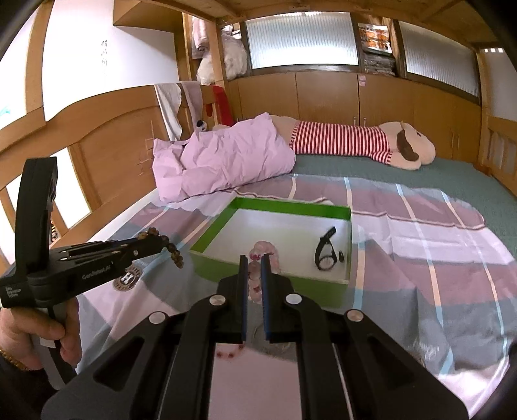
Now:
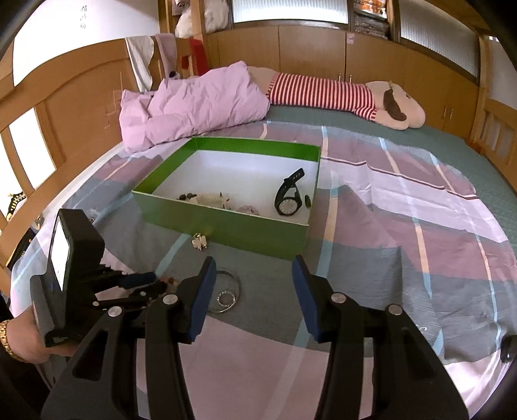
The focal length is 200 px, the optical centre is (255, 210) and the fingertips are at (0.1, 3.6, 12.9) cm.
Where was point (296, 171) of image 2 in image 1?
[329, 229]
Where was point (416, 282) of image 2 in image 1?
[430, 314]
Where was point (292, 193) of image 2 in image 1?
[329, 251]
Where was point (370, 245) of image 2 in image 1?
[392, 289]
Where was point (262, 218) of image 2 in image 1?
[311, 279]
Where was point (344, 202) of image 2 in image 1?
[371, 255]
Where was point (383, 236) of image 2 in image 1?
[402, 280]
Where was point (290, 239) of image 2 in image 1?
[334, 294]
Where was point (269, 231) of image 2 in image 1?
[317, 288]
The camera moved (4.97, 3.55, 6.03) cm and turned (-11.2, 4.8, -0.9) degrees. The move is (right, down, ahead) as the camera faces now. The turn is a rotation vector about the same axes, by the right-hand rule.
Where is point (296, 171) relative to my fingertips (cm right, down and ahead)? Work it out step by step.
In image 1: (329, 229)
Lens distortion: too large to triangulate
Estimated depth ~ 36.1 cm
Right of the camera ~ 7.5 cm
Down from the camera ~ -7.3 cm
From the fingertips = (right, down, depth) - fingertips = (7.5, -7.3, 36.1) - (0.1, 3.6, 12.9) = (7.4, -10.9, 23.2) cm
Would the fingertips close on that exact spot? no
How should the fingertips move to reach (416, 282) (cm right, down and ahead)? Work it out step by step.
In image 1: (430, 314)
Lens distortion: too large to triangulate
Estimated depth ~ 17.4 cm
Right of the camera ~ 19.9 cm
Down from the camera ~ 8.9 cm
From the fingertips = (right, down, depth) - fingertips = (19.9, 8.9, 17.4) - (0.1, 3.6, 12.9) = (19.8, 5.3, 4.5) cm
Would the fingertips close on that exact spot? no
